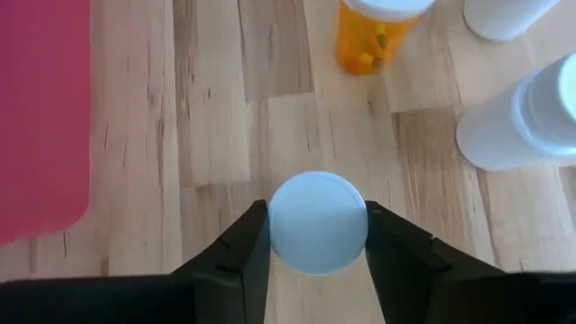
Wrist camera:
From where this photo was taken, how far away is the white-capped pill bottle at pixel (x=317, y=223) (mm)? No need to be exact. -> 98 millimetres
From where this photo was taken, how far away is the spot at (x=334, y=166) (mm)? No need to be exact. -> 173 millimetres
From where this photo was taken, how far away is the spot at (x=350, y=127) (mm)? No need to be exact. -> 177 millimetres
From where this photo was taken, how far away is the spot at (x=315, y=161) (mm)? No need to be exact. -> 174 millimetres
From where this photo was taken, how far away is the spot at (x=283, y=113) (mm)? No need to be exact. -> 180 millimetres
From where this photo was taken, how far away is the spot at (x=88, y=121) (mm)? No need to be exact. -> 177 millimetres
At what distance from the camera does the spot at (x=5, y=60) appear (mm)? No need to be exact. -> 125 millimetres
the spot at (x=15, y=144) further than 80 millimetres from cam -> yes
